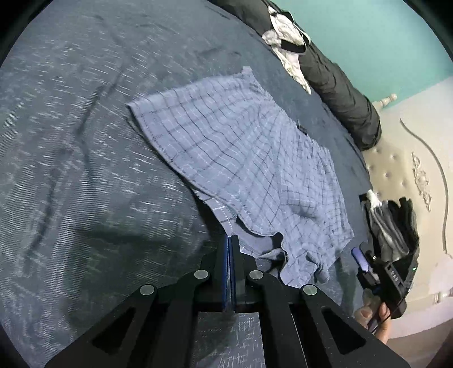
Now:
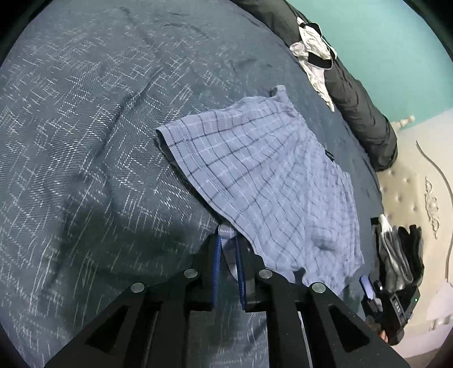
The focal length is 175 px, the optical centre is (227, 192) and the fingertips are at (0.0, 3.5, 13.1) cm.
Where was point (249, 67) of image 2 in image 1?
[214, 55]
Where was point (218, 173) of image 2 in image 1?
[178, 138]
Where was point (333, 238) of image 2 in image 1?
[311, 203]
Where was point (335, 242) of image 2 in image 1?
[315, 208]
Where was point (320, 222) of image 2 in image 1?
[295, 187]
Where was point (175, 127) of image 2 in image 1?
[141, 102]
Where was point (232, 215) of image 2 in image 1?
[190, 173]
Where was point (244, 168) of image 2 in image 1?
[205, 134]
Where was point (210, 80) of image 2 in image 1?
[174, 68]
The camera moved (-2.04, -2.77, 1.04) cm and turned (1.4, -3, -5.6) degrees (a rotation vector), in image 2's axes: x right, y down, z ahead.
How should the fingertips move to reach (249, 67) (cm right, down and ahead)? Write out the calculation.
Match in image 1: (214, 55)
Lens distortion: too large to triangulate
Estimated depth ≈ 21.2 cm
Right of the camera ≈ 3.3 cm
Down from the camera ≈ -18.7 cm
Offset = (right, down, depth) - fingertips = (3.3, -18.7, 21.2) - (0.0, 3.5, 13.1) = (3.3, -22.2, 8.1) cm
Between the fingers? no
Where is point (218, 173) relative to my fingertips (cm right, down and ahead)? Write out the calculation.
Match in image 1: (178, 138)
Lens distortion: small
Corrected for the turn = (178, 138) rotated by (-1.4, 3, 5.6) degrees = (193, 139)
Parallax in y = 139 - 173 = -34 px
Pixels from centre = 139 - 192 = -53 px
Depth = (focal length × move down - pixels from centre × move ahead) / parallax = (175 × (-2.77) - (-53) × 1.04) / (-34) = (-484.75 - (-55.12)) / (-34) = -429.63 / (-34) = 12.6 cm
Right of the camera = (x - centre x) × depth / focal length = (218 - 227) × 12.6 / 175 = -0.6 cm
Down from the camera = (y - centre y) × depth / focal length = (173 - 192) × 12.6 / 175 = -1.4 cm
Offset = (right, down, depth) - fingertips = (-0.6, -1.4, 12.6) - (0.0, 3.5, 13.1) = (-0.6, -4.9, -0.5) cm
Between the fingers? no
